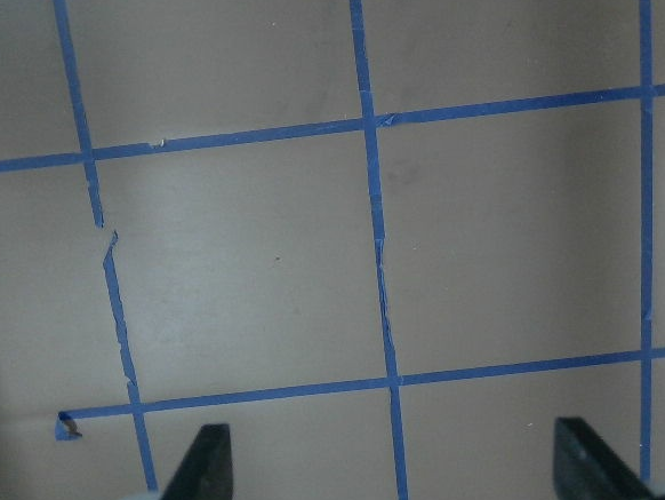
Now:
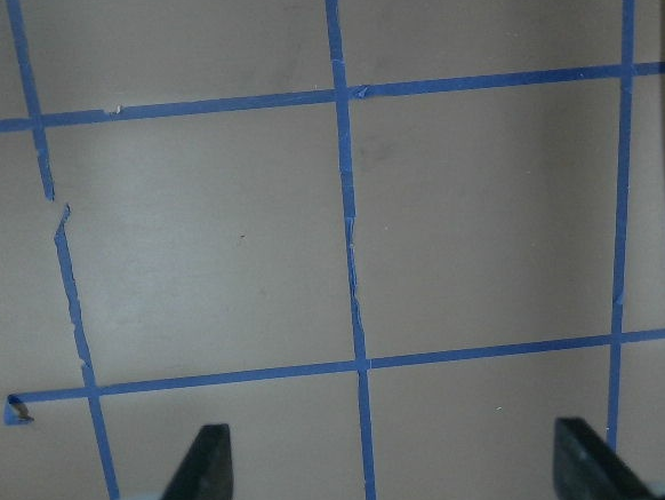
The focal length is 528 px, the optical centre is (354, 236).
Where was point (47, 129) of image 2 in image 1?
[97, 162]
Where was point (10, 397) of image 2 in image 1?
[61, 414]
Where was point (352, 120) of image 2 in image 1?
[380, 147]
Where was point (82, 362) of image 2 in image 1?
[128, 380]
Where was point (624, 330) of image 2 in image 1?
[654, 345]
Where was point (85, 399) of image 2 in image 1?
[130, 416]
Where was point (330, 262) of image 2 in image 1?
[361, 282]
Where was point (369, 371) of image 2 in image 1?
[400, 388]
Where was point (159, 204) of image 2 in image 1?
[199, 229]
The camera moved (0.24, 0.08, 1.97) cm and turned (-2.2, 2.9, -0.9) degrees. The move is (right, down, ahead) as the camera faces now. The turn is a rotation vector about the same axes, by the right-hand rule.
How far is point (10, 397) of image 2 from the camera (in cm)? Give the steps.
In image 1: (61, 414)
Lens distortion: small
With the camera's turn undone = (61, 414) rotated by (2.2, -2.9, 0.9) degrees = (26, 392)
Parallax in x = 26 - 10 = 16 px
Pixels from centre = 26 - 354 = -328 px
Depth = (focal length * move right - pixels from centre * move ahead) / parallax = (528 * 0.24 - (-328) * 1.97) / 16 = (126.72 - (-646.16)) / 16 = 772.88 / 16 = 48.3 cm
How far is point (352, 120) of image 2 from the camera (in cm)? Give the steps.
In image 1: (380, 147)
Lens distortion: small
With the camera's turn undone = (380, 147) rotated by (2.2, -2.9, 0.9) degrees = (355, 126)
Parallax in y = 126 - 120 = 6 px, too small to triangulate
Depth by eye ≈ 43.5 cm
